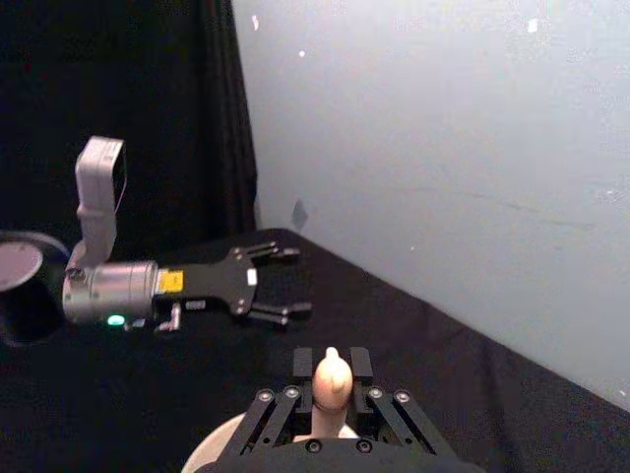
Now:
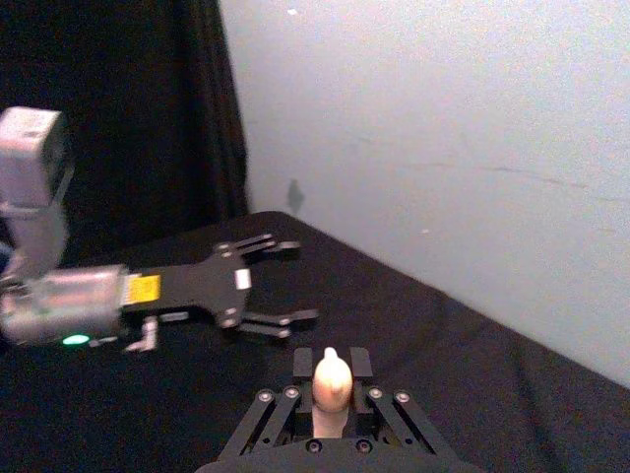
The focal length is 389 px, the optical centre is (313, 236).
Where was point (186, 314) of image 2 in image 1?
[204, 303]
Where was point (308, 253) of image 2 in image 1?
[309, 263]
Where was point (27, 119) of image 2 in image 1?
[104, 147]
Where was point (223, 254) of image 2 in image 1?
[236, 257]
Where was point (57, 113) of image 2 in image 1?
[122, 142]
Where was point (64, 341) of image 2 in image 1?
[108, 320]
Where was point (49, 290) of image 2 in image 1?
[100, 278]
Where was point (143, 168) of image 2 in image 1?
[162, 184]
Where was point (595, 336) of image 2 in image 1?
[551, 340]
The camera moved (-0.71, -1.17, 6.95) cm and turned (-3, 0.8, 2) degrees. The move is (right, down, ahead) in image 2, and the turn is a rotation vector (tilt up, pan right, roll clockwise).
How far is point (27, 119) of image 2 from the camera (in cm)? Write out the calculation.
In image 1: (104, 147)
Lens distortion: small
Corrected for the turn = (104, 147) rotated by (3, -0.8, -2) degrees = (91, 132)
Disparity in x = 91 − 27 = 64 px
Pixels from centre = 91 − 313 = -222 px
Depth = (focal length × move right − pixels from centre × move ahead) ÷ disparity = (389 × (-0.71) − (-222) × 6.95) ÷ 64 = (-276.19 − (-1542.9)) ÷ 64 = 1266.71 ÷ 64 = 19.8 cm
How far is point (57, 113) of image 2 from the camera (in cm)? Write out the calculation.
In image 1: (122, 142)
Lens distortion: small
Corrected for the turn = (122, 142) rotated by (3, -0.8, -2) degrees = (109, 126)
Disparity in x = 109 − 57 = 52 px
Pixels from centre = 109 − 313 = -204 px
Depth = (focal length × move right − pixels from centre × move ahead) ÷ disparity = (389 × (-0.71) − (-204) × 6.95) ÷ 52 = (-276.19 − (-1417.8)) ÷ 52 = 1141.61 ÷ 52 = 22.0 cm
